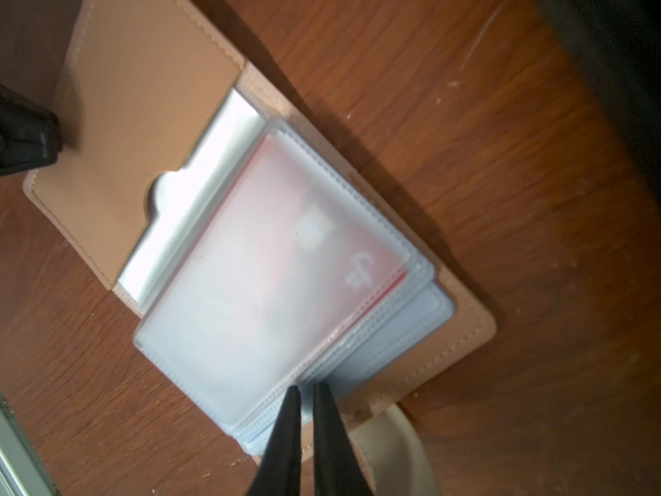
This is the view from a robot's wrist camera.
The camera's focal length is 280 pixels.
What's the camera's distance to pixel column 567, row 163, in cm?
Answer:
7.4 cm.
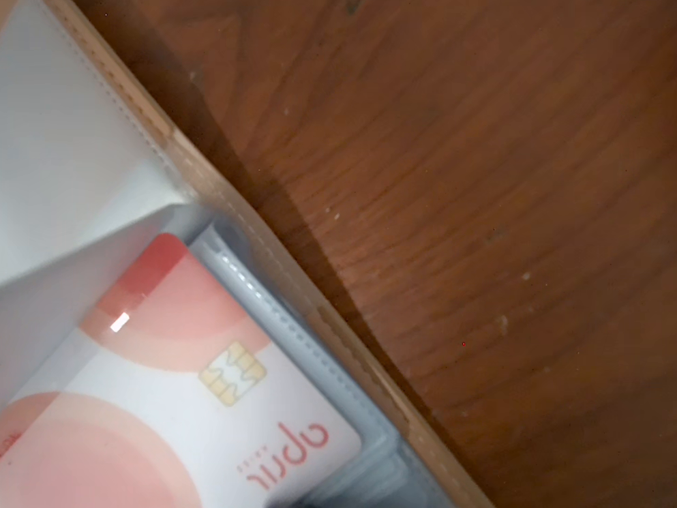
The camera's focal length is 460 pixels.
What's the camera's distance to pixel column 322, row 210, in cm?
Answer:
9.4 cm.
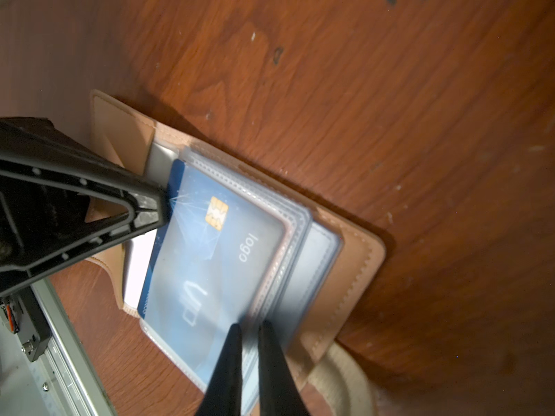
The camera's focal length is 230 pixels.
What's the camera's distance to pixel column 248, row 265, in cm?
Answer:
9.5 cm.
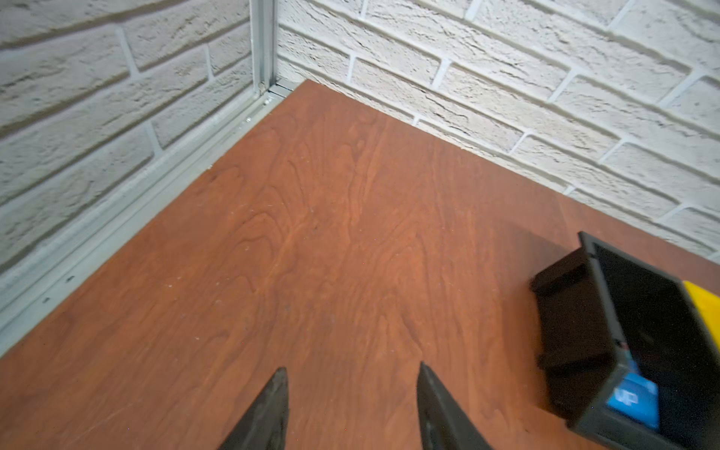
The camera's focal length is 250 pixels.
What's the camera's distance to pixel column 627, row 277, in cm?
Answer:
28.5 cm.
